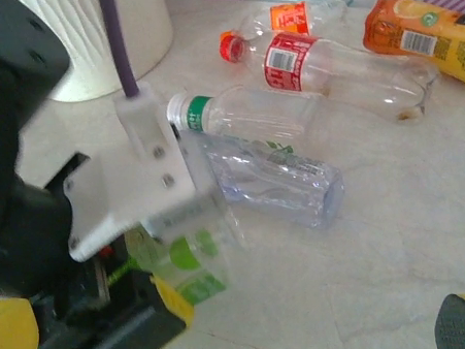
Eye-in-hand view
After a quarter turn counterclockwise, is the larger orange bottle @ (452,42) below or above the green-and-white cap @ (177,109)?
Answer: above
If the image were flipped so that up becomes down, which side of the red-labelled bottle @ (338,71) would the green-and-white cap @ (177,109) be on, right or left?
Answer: left
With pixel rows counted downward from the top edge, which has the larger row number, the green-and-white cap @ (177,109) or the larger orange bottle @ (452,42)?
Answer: the green-and-white cap
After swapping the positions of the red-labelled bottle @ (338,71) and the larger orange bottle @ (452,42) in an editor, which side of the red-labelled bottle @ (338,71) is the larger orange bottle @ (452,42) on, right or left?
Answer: left
